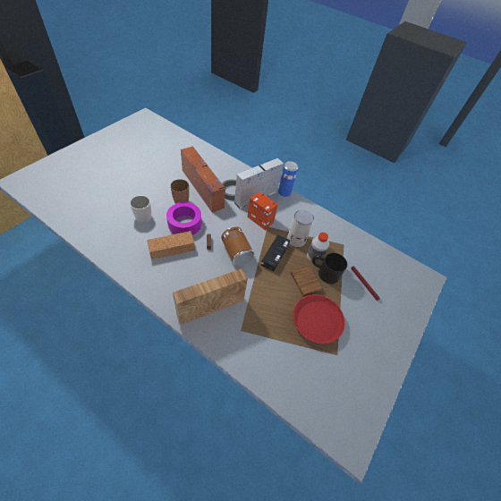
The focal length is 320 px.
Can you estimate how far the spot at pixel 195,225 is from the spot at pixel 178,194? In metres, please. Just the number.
0.129

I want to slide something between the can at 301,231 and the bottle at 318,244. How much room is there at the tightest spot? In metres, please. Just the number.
0.026

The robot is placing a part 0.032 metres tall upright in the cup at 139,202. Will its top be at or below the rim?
yes

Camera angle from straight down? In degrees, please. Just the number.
37

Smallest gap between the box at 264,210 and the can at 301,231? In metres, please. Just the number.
0.074

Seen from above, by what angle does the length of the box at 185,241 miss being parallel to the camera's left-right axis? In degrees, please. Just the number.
19

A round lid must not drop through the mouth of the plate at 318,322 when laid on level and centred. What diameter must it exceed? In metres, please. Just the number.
0.146

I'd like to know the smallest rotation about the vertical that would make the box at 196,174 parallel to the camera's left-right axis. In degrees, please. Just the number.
58

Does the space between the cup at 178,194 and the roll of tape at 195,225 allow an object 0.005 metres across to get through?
yes

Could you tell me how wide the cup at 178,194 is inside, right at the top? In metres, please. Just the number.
0.061

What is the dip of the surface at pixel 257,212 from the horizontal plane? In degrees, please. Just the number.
90

